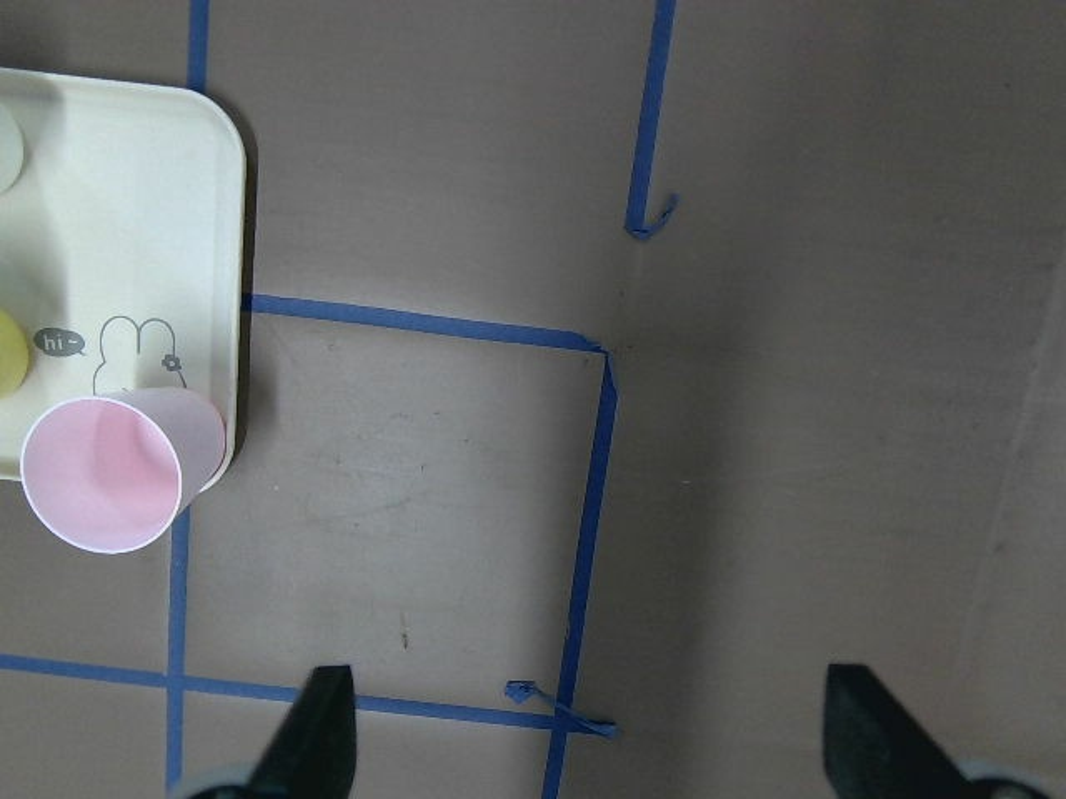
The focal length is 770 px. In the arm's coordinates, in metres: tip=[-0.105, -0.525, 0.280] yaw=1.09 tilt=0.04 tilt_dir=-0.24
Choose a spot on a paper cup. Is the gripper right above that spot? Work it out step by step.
Paper cup: at (120, 461)
Where the gripper would land: (557, 427)
Offset right in the picture ≈ -0.244 m
Offset up in the picture ≈ -0.011 m
Picture right, in the arm's axes = (cos(yaw), sin(yaw)) = (cos(1.09), sin(1.09)) = (0.462, 0.887)
Picture up, in the arm's axes = (-sin(yaw), cos(yaw)) = (-0.887, 0.462)
Move = offset right × picture right + offset up × picture up = -0.244 × (0.462, 0.887) + (-0.011) × (-0.887, 0.462) = (-0.103, -0.222) m
Target = tip + move = (-0.105, -0.525) + (-0.103, -0.222) = (-0.208, -0.747) m
Distance to move = √((-0.103)² + (-0.222)²) = 0.245 m
Lined up (within 0.02 m)? 0.245 ≥ 0.02, so no
